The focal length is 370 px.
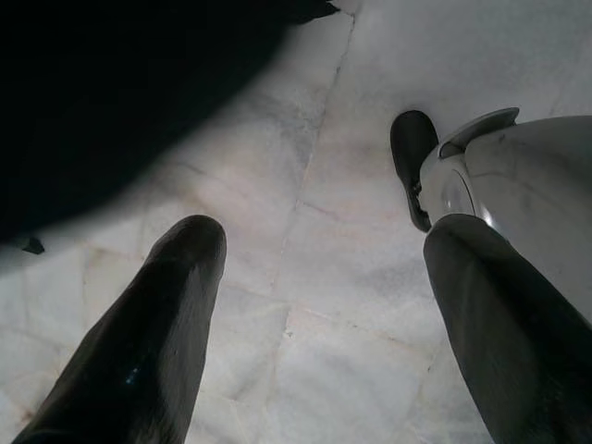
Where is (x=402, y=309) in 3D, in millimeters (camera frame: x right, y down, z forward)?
(180, 151, 647)

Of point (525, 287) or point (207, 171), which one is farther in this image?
point (207, 171)

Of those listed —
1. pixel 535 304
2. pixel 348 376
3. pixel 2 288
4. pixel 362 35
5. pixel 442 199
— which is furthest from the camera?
pixel 2 288

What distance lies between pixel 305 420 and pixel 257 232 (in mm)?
388

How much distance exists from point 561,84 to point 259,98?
0.442 meters

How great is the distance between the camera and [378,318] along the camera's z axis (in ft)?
2.158

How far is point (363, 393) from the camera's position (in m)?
0.702

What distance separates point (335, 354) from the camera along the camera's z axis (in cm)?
69.0

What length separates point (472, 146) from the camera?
26.4cm

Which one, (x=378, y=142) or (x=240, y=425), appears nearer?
(x=378, y=142)

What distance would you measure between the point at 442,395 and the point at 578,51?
0.590 m

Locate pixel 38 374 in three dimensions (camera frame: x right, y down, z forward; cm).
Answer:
(-59.3, 34.6, 83.7)

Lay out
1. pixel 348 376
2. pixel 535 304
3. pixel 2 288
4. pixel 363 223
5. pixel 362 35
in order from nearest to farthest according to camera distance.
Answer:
pixel 535 304, pixel 362 35, pixel 363 223, pixel 348 376, pixel 2 288

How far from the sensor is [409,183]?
0.561 metres

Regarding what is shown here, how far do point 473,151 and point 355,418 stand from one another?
631 millimetres

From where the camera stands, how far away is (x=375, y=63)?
0.555m

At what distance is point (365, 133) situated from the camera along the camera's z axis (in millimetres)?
584

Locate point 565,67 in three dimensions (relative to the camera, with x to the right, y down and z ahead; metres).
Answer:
(0.376, -0.217, 0.525)

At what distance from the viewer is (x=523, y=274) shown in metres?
0.070

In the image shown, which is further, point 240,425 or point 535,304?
point 240,425

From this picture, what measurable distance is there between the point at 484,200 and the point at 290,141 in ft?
1.355

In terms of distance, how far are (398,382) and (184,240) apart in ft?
2.287

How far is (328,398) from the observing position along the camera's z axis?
710 millimetres
